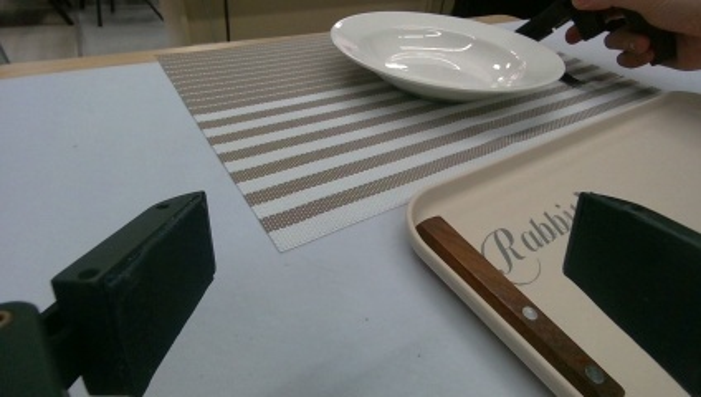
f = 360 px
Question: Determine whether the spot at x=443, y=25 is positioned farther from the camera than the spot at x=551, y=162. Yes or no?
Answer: yes

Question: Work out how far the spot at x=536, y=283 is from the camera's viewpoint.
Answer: around 169 millimeters

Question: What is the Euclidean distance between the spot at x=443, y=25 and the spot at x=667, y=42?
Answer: around 210 millimeters

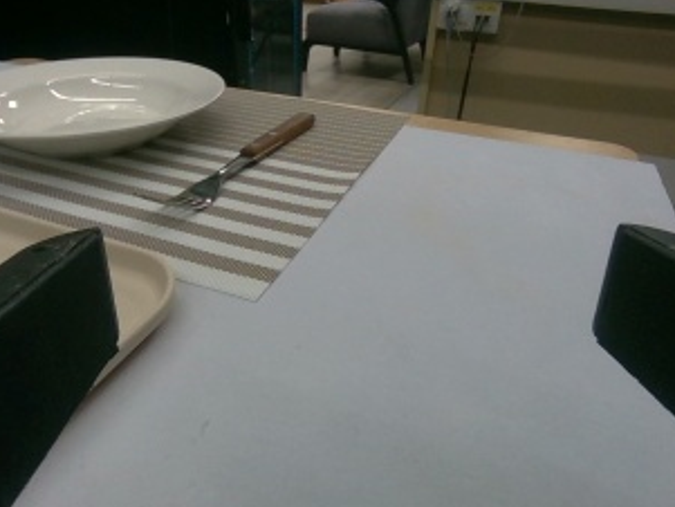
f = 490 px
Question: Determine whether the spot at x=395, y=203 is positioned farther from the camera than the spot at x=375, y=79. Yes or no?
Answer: no

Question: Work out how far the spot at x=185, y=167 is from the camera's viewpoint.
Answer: around 342 millimeters

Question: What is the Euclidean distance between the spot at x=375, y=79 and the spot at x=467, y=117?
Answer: around 2057 millimeters

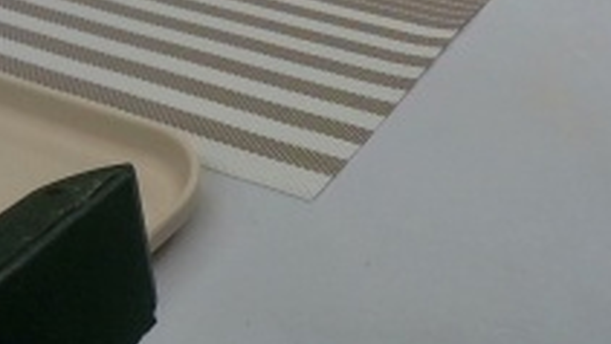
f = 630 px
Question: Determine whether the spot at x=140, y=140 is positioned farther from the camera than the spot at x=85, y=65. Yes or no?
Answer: no

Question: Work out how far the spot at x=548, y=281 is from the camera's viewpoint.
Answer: around 180 millimeters

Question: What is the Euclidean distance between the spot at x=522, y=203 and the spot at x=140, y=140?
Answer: around 135 millimeters

